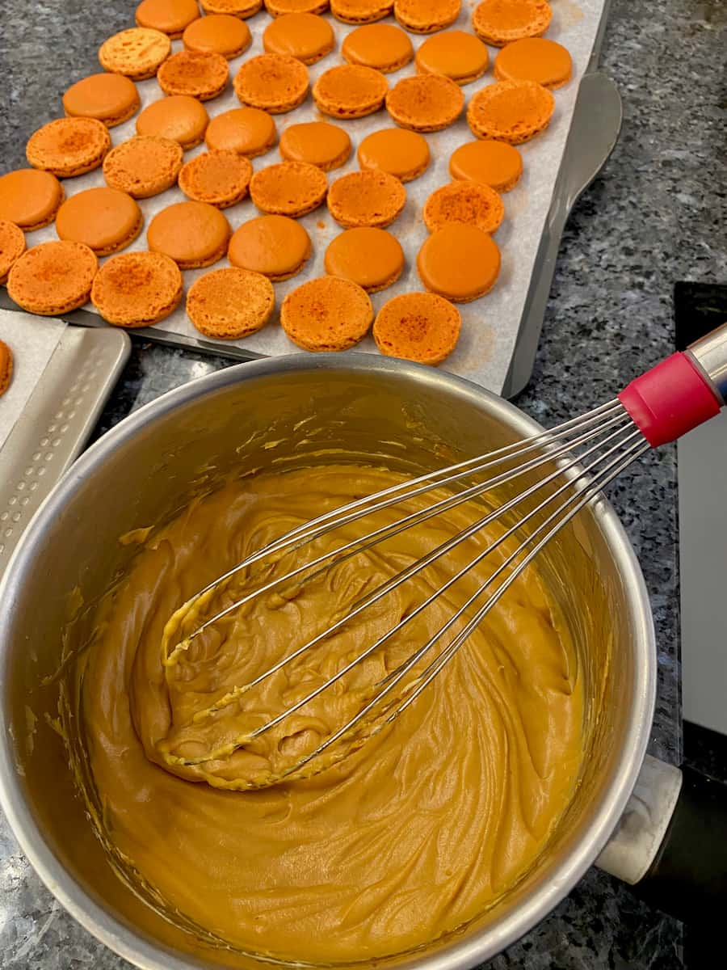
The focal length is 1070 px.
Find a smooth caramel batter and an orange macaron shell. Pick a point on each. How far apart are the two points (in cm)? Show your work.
Smooth caramel batter: at (382, 794), depth ≈ 34.3 cm
Orange macaron shell: at (326, 314), depth ≈ 48.0 cm
Offset across the image ≈ 17.7 cm
Depth offset = 48.0 − 34.3 = 13.7 cm
Distance = √(offset across the image² + depth offset²) = √(17.7² + 13.7²) = 22.4 cm
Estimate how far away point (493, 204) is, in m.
0.509
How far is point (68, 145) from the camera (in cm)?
54.8
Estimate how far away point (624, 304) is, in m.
0.489
